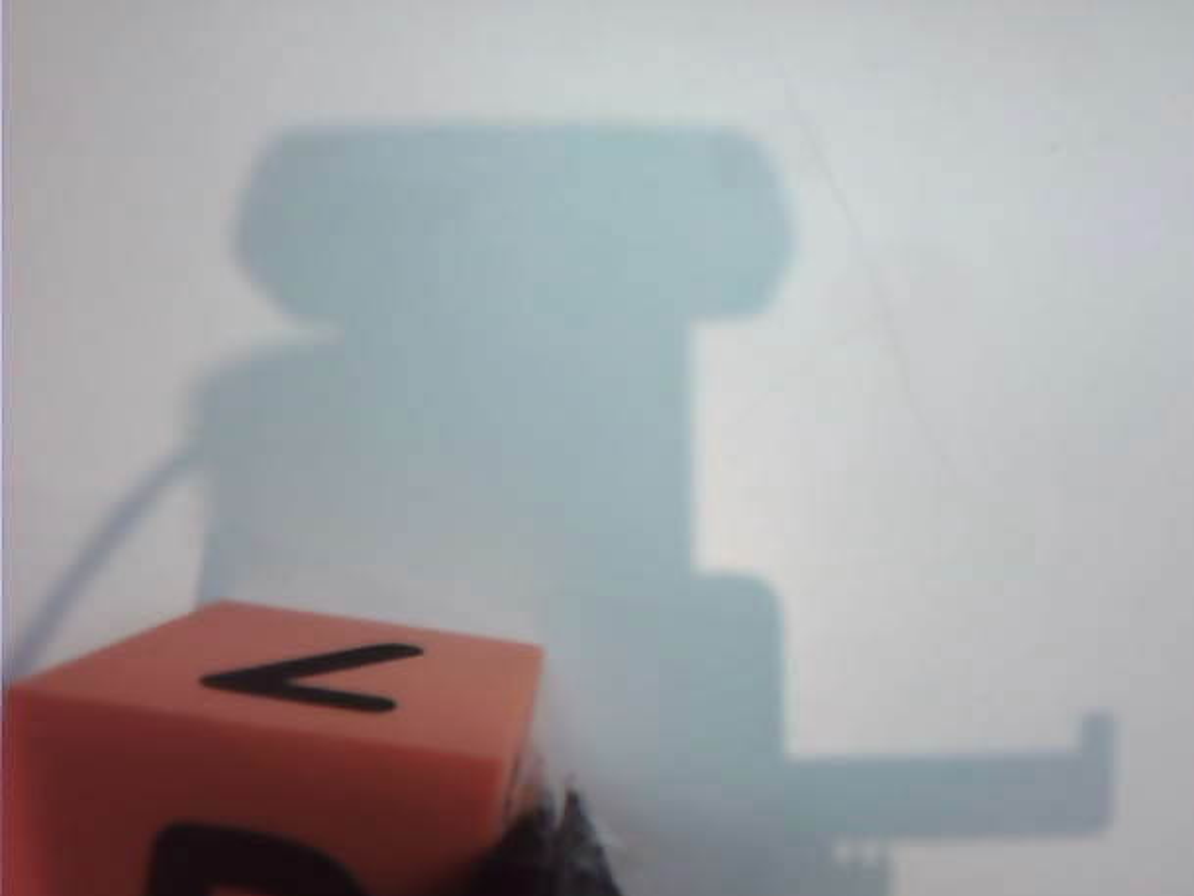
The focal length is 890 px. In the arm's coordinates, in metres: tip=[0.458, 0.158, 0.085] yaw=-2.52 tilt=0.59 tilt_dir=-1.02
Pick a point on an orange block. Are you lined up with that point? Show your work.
Orange block: at (277, 763)
Spot straight below the gripper: (572, 710)
Offset right in the picture ≈ -0.028 m
Offset up in the picture ≈ 0.007 m (measured in the arm's xy plane; from this camera angle, the point appears below the landing spot)
Picture right, in the arm's axes = (cos(yaw), sin(yaw)) = (cos(-2.52), sin(-2.52)) = (-0.813, -0.582)
Picture up, in the arm's axes = (-sin(yaw), cos(yaw)) = (0.582, -0.813)
Move = offset right × picture right + offset up × picture up = -0.028 × (-0.813, -0.582) + 0.007 × (0.582, -0.813) = (0.027, 0.011) m
Target = tip + move = (0.458, 0.158) + (0.027, 0.011) = (0.485, 0.169) m
Length of the move = √(0.027² + 0.011²) = 0.029 m
Lined up (within 0.02 m)? 0.029 ≥ 0.02, so no
